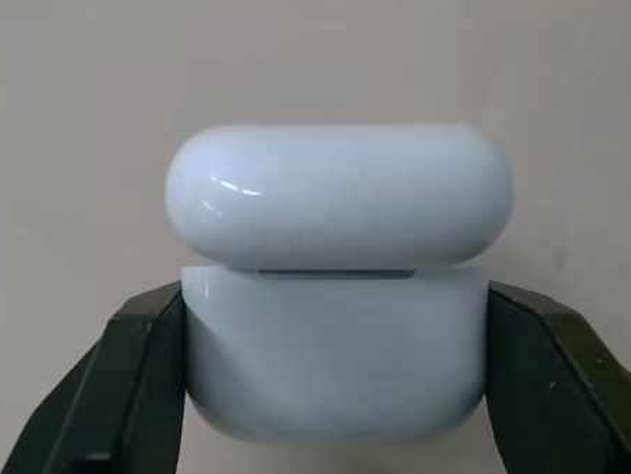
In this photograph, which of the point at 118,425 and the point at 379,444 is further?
the point at 379,444

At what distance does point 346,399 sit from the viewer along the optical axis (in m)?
0.082

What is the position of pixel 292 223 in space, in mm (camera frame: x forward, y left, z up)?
(75, 3, 2)

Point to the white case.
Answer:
(333, 297)

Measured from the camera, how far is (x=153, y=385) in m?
0.068

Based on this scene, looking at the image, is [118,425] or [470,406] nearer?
[118,425]

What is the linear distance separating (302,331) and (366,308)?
0.033 ft

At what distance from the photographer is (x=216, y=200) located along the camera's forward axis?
0.075 meters

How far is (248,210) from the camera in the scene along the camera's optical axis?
0.245 ft

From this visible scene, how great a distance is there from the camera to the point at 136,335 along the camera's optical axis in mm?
73

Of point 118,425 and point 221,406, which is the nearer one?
point 118,425

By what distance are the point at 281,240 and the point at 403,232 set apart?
1.7 cm

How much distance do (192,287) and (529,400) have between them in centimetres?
5.1

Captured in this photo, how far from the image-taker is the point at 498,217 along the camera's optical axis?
0.078 metres

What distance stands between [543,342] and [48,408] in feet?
0.207

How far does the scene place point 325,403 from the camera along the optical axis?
0.082 meters

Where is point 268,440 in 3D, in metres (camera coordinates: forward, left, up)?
(0.084, 0.007, -0.032)

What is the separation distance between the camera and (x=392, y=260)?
7.9cm
